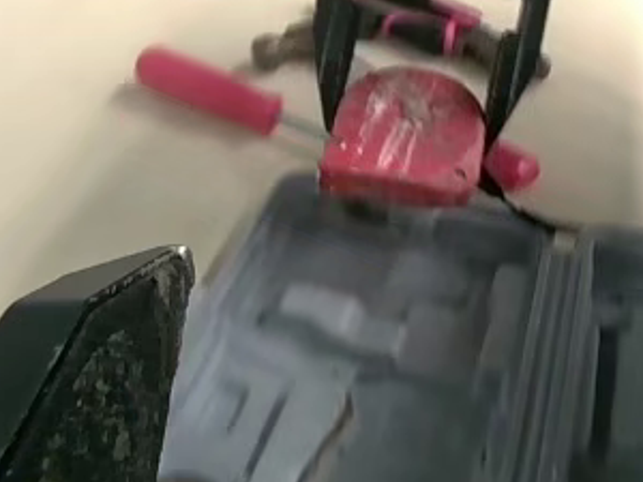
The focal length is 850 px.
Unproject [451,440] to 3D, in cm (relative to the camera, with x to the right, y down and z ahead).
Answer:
(4.2, 6.3, 27.1)

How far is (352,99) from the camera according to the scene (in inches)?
12.70

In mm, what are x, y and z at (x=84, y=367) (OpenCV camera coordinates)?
(-19, 10, 73)

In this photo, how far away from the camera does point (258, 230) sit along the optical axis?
0.343 m

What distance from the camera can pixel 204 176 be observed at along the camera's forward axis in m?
0.385

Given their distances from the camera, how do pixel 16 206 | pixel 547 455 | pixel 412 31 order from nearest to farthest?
pixel 547 455 → pixel 16 206 → pixel 412 31

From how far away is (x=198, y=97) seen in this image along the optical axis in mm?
422

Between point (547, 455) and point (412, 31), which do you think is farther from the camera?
point (412, 31)

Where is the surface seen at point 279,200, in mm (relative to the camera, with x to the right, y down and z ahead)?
(-16, -17, 357)

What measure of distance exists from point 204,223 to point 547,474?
177 mm

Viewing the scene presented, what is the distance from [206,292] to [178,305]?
21.8 centimetres

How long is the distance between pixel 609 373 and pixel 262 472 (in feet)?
0.392

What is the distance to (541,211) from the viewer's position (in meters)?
0.367

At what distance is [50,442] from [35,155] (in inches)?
14.06

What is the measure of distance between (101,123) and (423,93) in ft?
0.571

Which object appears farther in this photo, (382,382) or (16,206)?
(16,206)

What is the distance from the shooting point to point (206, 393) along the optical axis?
0.926 feet

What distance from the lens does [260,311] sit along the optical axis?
31.0 cm

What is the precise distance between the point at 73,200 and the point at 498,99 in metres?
0.187

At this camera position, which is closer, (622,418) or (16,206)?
(622,418)

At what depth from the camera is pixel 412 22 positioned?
0.466 meters

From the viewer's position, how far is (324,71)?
33.0 centimetres

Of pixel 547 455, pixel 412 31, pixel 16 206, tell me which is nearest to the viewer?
pixel 547 455
